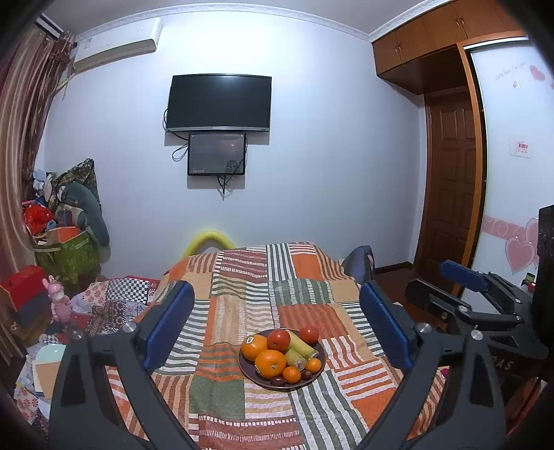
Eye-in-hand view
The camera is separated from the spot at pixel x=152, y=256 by 141 cm.
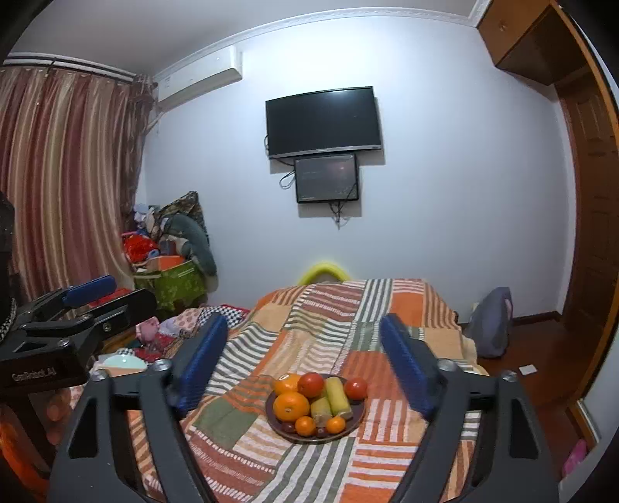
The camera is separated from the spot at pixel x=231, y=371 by 52 cm.
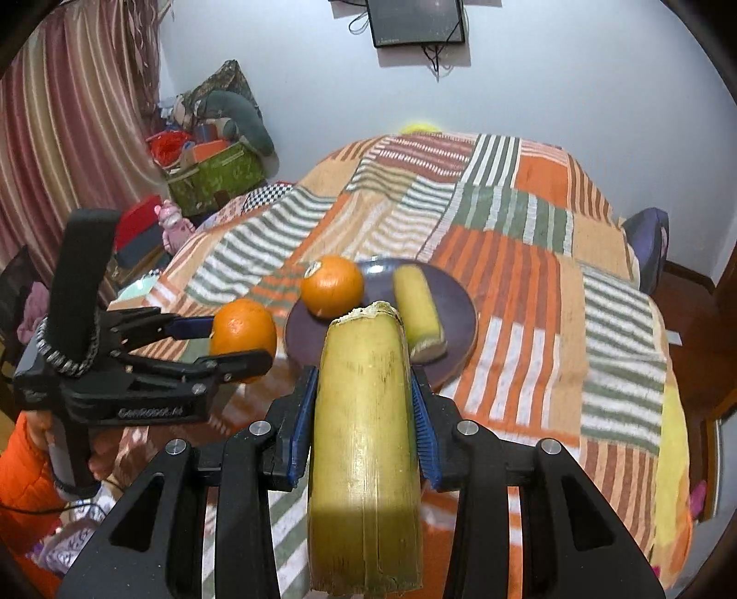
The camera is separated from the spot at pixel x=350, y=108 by 116 cm.
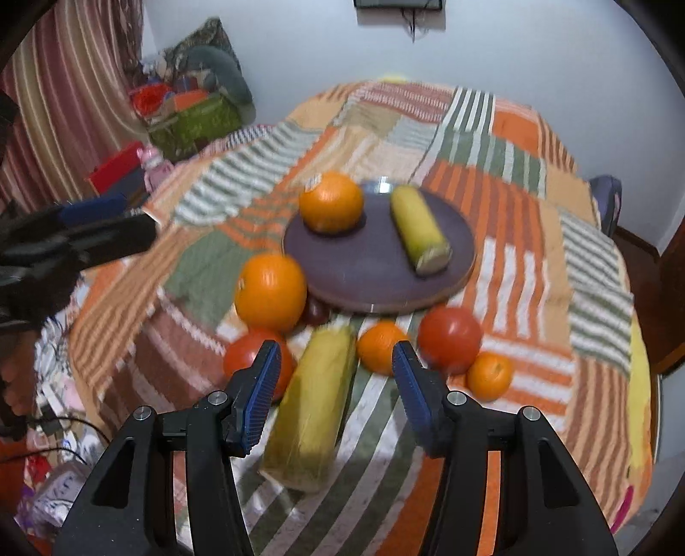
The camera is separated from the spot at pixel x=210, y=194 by 36 cm.
